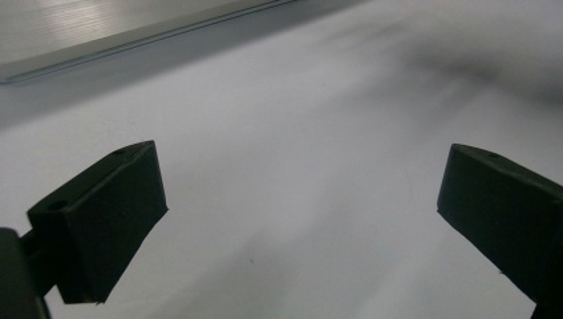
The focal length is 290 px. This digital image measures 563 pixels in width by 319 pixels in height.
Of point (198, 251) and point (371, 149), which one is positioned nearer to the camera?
point (198, 251)

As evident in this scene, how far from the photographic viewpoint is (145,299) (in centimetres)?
12.1

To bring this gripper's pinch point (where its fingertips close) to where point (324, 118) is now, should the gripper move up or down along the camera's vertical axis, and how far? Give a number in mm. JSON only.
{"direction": "up", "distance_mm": 31}

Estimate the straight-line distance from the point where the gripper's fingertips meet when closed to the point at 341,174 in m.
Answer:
0.068

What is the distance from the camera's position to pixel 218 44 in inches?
9.87

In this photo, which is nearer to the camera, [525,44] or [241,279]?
[241,279]

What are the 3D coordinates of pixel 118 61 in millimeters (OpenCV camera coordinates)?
(-126, -76, 222)

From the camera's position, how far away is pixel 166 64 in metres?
0.226

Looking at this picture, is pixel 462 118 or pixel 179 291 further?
pixel 462 118

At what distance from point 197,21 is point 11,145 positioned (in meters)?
0.166

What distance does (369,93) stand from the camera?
0.746 ft

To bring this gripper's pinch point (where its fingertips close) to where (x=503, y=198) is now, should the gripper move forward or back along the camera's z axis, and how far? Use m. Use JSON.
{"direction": "back", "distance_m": 0.041}

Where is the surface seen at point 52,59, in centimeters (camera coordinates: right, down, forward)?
(-16.0, -7.0, 19.9)

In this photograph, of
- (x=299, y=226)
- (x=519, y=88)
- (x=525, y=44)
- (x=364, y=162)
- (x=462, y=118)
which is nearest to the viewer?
(x=299, y=226)

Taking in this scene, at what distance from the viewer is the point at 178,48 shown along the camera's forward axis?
24.1 cm

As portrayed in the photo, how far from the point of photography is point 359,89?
22.9cm

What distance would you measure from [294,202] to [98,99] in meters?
0.151

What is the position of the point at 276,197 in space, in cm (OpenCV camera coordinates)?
(-0.3, 2.1, 15.9)

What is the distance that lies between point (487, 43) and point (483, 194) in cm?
31.0

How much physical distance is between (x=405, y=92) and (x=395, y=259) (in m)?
0.144

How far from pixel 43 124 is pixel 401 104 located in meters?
0.246

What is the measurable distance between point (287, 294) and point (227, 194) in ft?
0.196

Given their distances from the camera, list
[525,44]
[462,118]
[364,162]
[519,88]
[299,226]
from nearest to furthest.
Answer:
[299,226] → [364,162] → [462,118] → [519,88] → [525,44]

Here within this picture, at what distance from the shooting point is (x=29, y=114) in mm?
180

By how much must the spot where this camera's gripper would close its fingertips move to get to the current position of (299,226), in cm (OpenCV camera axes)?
(-0.1, 3.3, 3.8)

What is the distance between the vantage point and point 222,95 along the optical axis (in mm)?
210

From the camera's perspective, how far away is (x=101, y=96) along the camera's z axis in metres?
0.197
